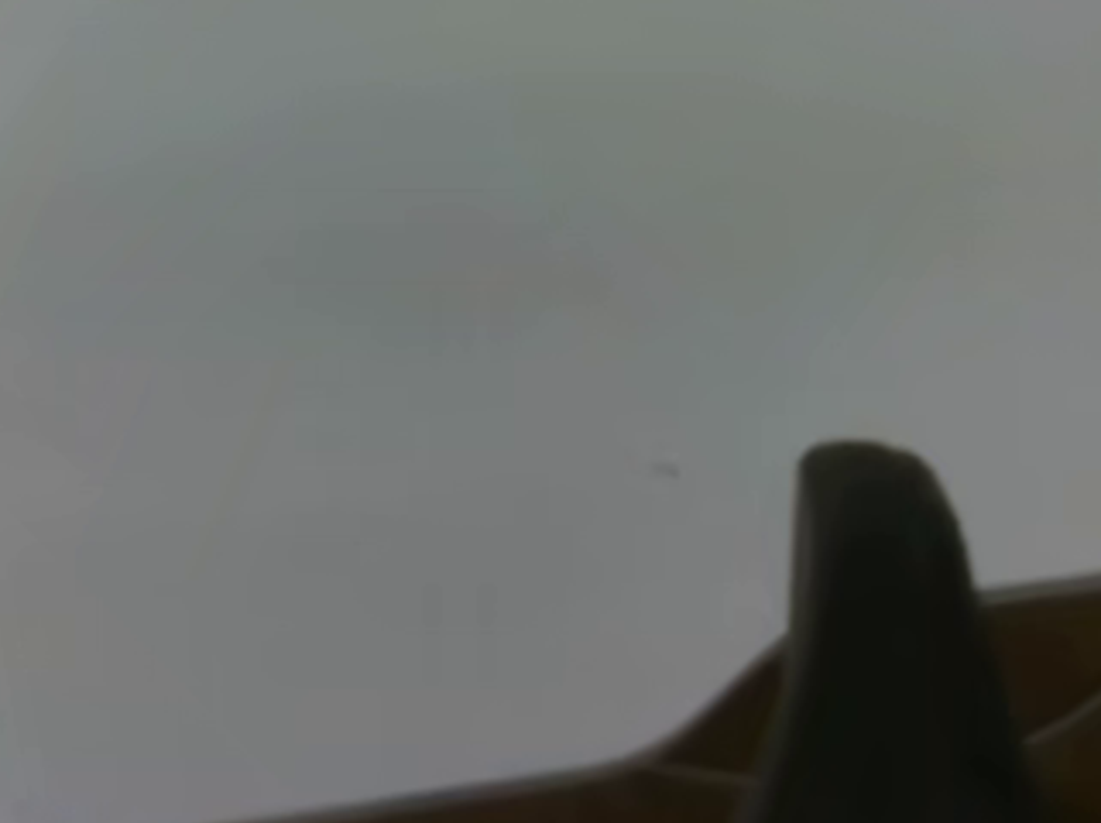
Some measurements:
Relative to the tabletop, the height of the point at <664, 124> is 0.0 cm.
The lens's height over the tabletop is 46.3 cm.
